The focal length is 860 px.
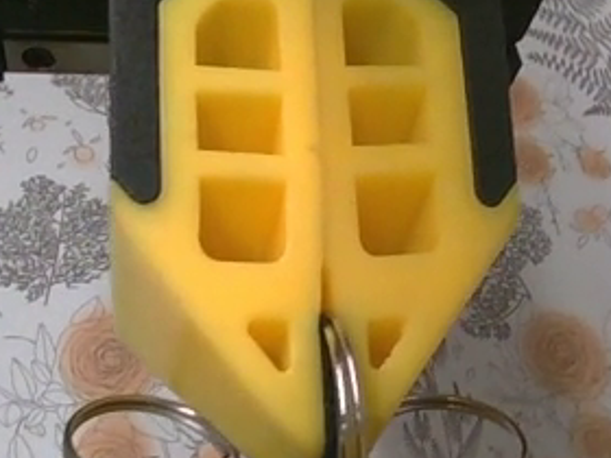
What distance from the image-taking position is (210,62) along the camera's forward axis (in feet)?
0.362

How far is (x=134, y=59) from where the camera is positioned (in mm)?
103

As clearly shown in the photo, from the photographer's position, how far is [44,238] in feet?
1.144

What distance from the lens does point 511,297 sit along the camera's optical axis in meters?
0.389

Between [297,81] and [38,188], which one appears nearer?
[297,81]

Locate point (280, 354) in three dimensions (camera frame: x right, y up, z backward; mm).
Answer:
(-3, -15, -101)

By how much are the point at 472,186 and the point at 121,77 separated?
0.150ft

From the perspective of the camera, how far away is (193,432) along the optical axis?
32.0 centimetres

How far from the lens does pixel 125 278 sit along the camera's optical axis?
0.342ft

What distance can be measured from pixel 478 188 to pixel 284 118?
2.6 centimetres

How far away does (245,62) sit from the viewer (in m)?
0.113

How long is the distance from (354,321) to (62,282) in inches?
10.27

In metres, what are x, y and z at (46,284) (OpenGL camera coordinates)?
(-0.104, -0.022, -0.338)

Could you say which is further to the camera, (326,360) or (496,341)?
(496,341)

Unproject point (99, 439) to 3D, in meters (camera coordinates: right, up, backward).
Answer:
(-0.076, -0.077, -0.311)

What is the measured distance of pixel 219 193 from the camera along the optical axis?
0.334ft

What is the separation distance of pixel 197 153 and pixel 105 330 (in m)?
0.248

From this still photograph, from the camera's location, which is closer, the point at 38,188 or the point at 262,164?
the point at 262,164

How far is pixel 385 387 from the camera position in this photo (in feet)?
0.333

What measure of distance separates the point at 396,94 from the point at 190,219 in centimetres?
3.2

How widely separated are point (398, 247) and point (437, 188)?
0.039ft
